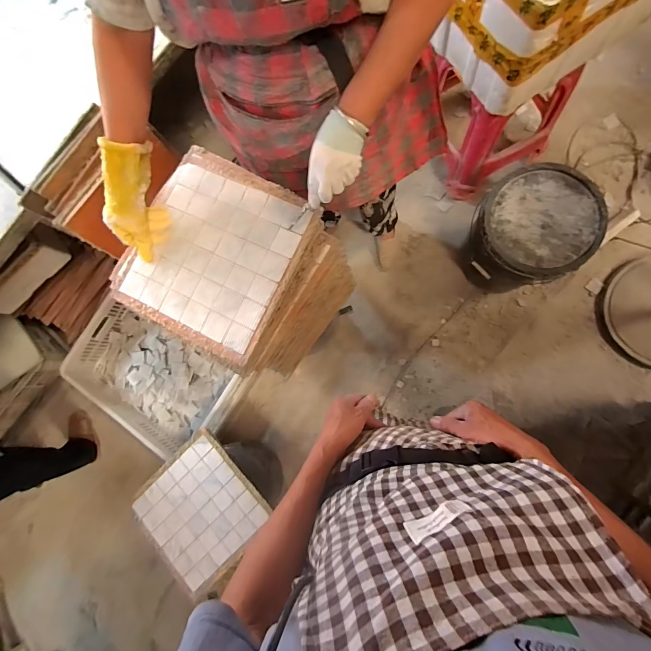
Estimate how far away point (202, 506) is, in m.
0.995
